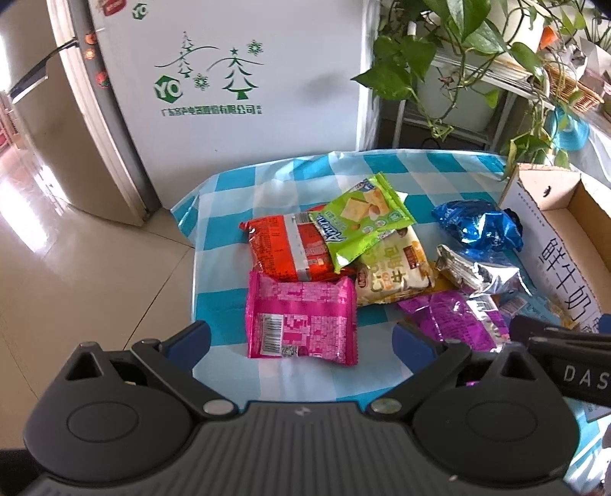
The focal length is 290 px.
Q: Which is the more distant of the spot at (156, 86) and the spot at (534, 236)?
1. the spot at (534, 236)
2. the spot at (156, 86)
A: 2
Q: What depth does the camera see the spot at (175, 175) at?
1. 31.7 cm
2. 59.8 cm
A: 2
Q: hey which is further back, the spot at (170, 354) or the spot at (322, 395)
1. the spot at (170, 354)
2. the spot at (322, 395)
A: 2
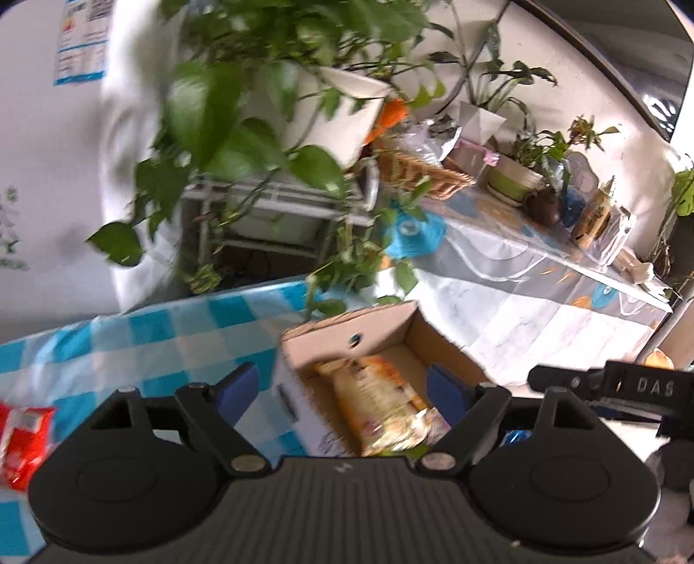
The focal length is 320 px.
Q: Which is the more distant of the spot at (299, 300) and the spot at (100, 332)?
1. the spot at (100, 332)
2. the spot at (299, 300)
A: 2
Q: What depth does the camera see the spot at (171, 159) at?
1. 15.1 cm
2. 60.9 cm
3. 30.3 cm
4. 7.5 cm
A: 3
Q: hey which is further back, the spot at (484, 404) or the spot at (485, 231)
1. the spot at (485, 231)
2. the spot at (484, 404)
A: 1
